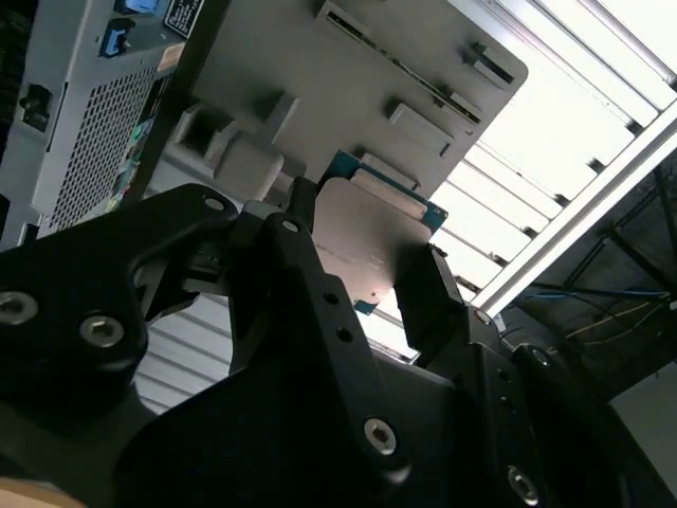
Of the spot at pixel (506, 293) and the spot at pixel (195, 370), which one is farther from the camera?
The spot at pixel (195, 370).

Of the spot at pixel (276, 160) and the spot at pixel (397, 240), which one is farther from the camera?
The spot at pixel (276, 160).

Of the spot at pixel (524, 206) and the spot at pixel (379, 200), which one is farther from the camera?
The spot at pixel (524, 206).

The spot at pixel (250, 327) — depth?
9.9cm.

